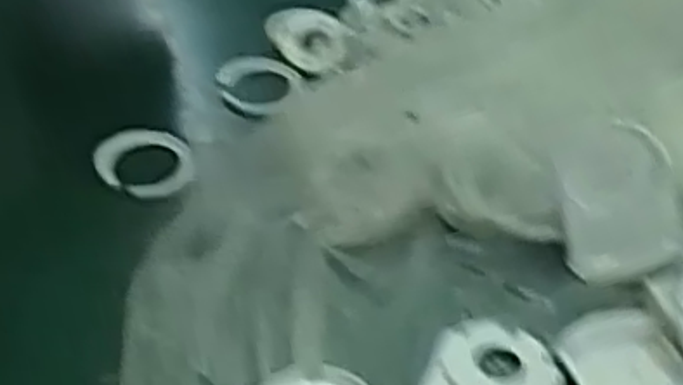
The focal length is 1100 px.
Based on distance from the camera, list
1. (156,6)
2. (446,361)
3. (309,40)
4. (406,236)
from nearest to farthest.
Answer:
(446,361), (406,236), (309,40), (156,6)

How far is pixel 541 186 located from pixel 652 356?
0.105m

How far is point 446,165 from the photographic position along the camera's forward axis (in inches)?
22.29

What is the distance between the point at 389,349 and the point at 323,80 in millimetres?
198

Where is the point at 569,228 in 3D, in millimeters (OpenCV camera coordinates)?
(122, 19, 586)

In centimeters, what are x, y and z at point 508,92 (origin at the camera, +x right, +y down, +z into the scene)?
(8.3, -4.9, 54.5)

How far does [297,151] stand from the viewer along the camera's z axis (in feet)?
1.928

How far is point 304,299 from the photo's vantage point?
1.738 feet

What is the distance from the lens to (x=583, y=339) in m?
0.528

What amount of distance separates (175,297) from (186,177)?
0.303 feet

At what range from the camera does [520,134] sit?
1.862 ft

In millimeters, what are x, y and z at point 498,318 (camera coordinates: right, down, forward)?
(78, 63, 547)

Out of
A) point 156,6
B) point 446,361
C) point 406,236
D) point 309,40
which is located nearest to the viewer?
point 446,361

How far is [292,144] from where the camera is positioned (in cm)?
59.2

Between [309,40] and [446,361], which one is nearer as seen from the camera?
[446,361]

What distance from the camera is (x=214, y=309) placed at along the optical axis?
51.5cm

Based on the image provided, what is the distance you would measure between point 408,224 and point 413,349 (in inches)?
3.17

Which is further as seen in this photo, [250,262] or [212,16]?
[212,16]

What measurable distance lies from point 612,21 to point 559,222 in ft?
0.471

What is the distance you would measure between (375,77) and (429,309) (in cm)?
16.2

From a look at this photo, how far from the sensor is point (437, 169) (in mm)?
577

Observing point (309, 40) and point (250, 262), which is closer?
point (250, 262)

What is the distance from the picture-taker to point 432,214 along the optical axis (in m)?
0.576
